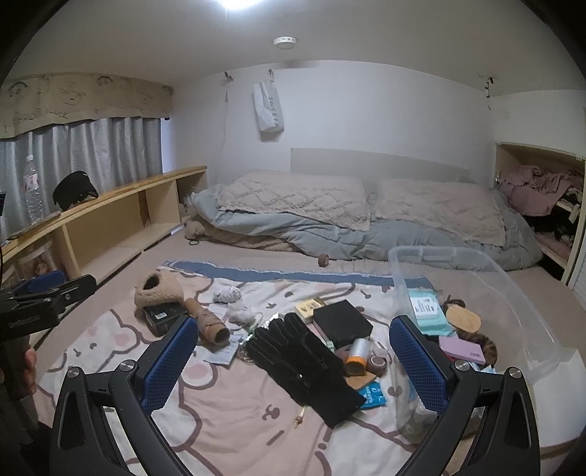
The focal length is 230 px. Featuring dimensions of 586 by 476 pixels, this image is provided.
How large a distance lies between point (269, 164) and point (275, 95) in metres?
0.439

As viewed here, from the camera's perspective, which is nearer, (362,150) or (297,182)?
(297,182)

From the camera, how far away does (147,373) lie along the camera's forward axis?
6.4 centimetres

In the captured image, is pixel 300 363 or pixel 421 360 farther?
pixel 300 363

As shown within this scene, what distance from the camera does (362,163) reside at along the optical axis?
1.194 meters

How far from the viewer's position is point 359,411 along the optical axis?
311 mm

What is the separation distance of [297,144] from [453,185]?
905mm

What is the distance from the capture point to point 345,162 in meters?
1.208

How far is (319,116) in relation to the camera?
1124 millimetres

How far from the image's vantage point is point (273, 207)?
0.946 m

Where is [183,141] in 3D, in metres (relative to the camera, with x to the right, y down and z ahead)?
(-0.765, -0.753, 1.277)

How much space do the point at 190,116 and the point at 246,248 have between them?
1.038 meters

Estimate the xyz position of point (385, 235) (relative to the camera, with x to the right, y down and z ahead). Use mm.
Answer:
(358, -67, 851)

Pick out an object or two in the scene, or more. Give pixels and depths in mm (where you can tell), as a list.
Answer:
- black box (342, 322): 484 mm
- black glove (304, 363): 385 mm
- cardboard tube (208, 322): 455 mm
- clear plastic bin (476, 292)
- orange-capped clear cylinder (356, 355)
- folded grey duvet (330, 233): 890 mm

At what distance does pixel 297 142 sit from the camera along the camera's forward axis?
3.961 feet

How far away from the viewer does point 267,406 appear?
1.084ft

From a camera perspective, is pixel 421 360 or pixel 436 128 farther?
pixel 436 128

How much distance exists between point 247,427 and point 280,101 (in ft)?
4.696
